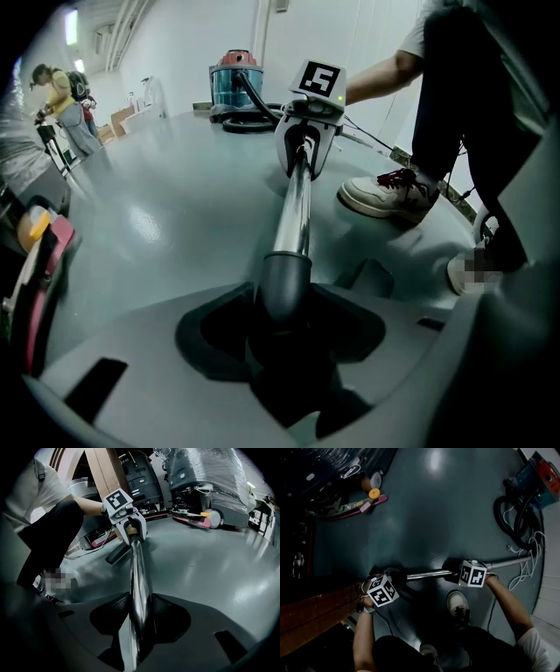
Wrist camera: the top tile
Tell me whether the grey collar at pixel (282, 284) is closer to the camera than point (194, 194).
yes

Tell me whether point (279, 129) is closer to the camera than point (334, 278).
no

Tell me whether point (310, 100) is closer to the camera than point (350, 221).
yes

